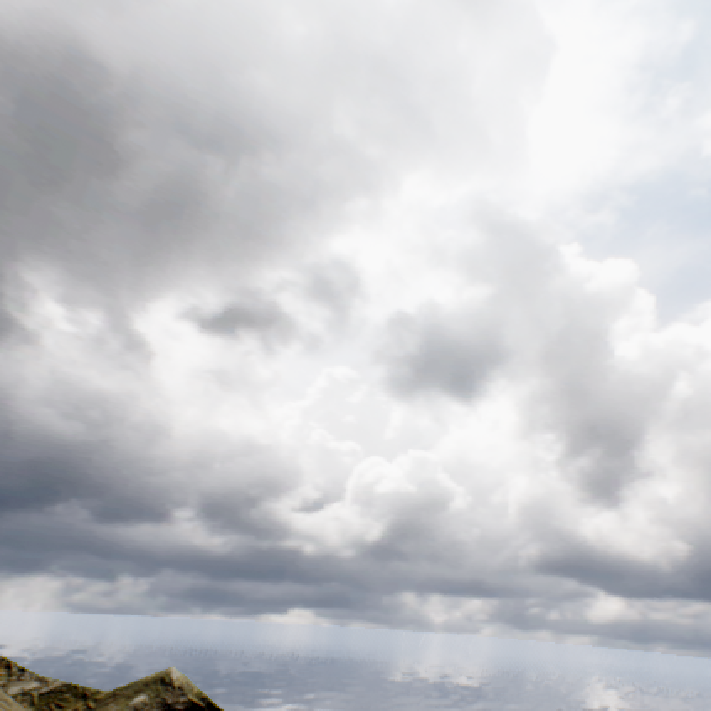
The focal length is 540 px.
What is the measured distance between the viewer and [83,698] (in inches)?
1484

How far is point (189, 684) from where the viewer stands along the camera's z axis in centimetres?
3673

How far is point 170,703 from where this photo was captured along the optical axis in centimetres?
3499

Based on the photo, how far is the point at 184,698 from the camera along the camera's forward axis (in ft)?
117
